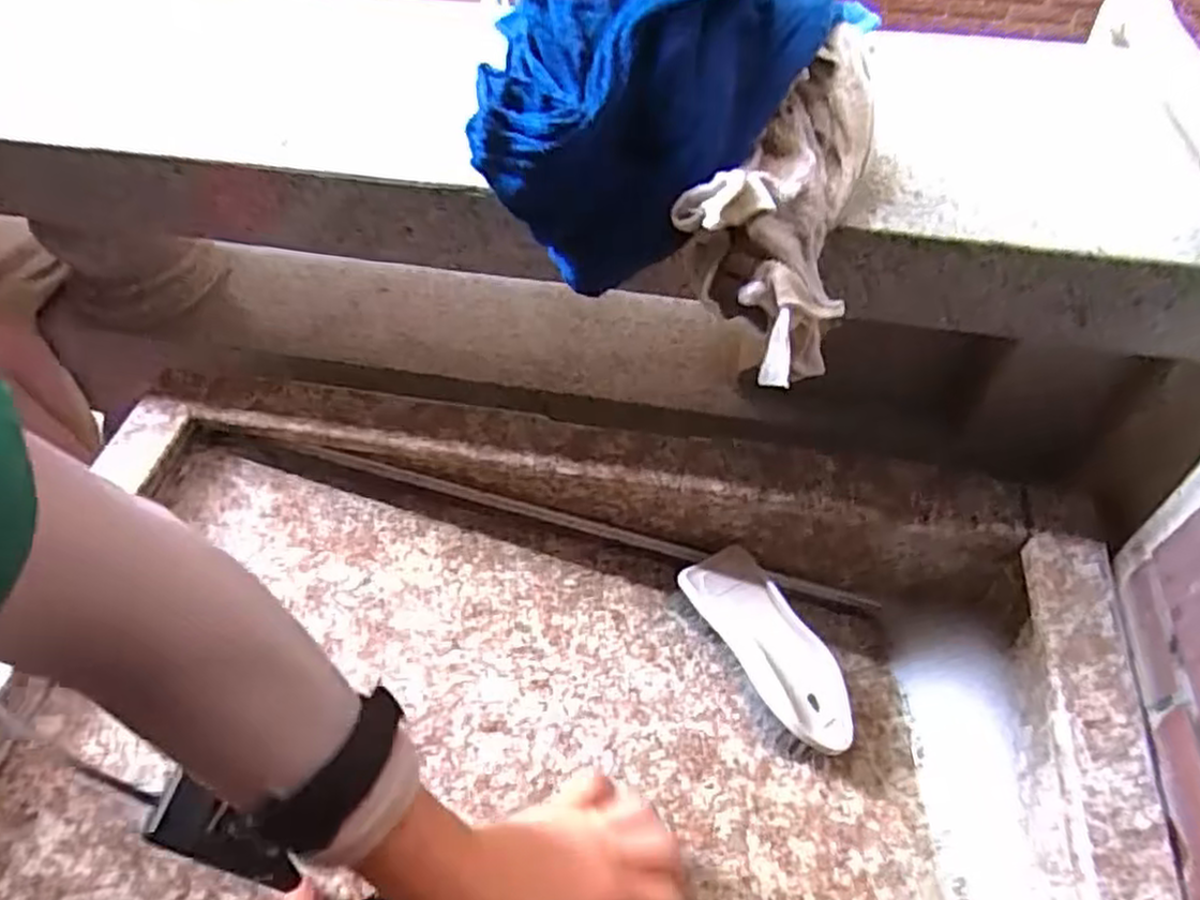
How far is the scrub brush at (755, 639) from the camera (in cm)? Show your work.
Edges: (706, 557), (850, 748)
True span across the line of sight ≈ 15.1 cm
Apparent span = sqrt((850 - 706)^2 + (748 - 557)^2) = 239 px
Focal length ≈ 780 px
Depth = focal length * true span / apparent span = 780 * 15.1 / 239 = 49.3 cm
